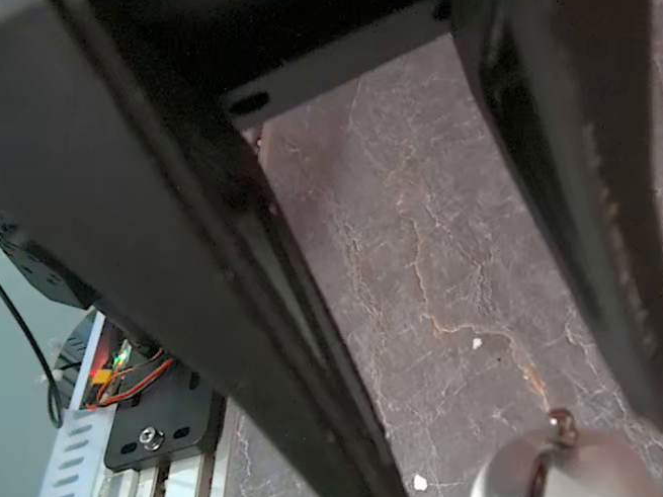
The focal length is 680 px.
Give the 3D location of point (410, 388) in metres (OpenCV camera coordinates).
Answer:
(0.046, 0.073, 0.380)

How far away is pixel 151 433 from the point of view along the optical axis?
0.433m

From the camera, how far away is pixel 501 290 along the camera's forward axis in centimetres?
39.1

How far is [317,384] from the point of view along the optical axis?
88 millimetres

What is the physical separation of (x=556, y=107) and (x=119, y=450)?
0.409 metres

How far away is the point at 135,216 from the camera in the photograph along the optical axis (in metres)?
0.082

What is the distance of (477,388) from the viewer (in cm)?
35.8

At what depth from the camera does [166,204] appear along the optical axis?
82mm

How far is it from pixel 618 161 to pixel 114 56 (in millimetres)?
58

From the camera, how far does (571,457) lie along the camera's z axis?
115 millimetres

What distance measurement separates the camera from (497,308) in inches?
15.10

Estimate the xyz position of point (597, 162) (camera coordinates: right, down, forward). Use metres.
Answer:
(0.033, -0.010, 0.082)

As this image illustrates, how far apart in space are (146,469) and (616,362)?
38.5cm

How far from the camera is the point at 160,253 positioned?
0.083 metres

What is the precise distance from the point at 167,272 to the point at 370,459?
0.034 metres

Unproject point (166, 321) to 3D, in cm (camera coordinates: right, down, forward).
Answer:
(-1.7, 0.8, 8.4)

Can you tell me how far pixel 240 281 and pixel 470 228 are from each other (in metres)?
0.363
